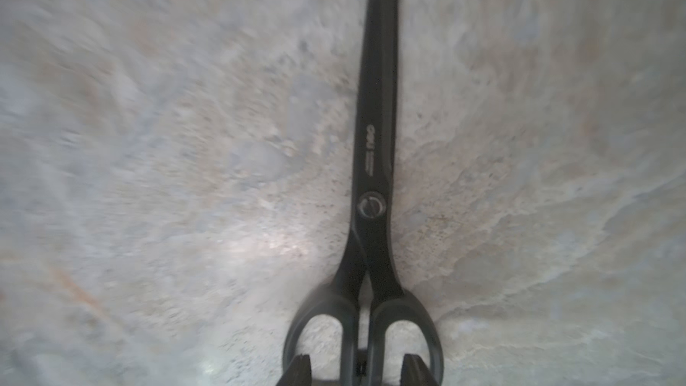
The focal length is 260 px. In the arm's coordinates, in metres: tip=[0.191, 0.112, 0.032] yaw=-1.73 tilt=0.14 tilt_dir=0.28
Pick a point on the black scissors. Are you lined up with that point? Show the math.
Black scissors: at (368, 254)
Where the gripper would land: (362, 334)
Offset right in the picture ≈ 0.002 m
Offset up in the picture ≈ 0.034 m
Picture right, in the arm's axes = (cos(yaw), sin(yaw)) = (cos(-1.73), sin(-1.73)) = (-0.159, -0.987)
Picture up, in the arm's axes = (-sin(yaw), cos(yaw)) = (0.987, -0.159)
Move = offset right * picture right + offset up * picture up = 0.002 * (-0.159, -0.987) + 0.034 * (0.987, -0.159) = (0.033, -0.007) m
New position = tip + move = (0.191, 0.112) + (0.033, -0.007) = (0.224, 0.105) m
Distance to move = sqrt(0.033^2 + (-0.007)^2) = 0.034 m
Lined up (within 0.02 m)? 0.034 >= 0.02, so no
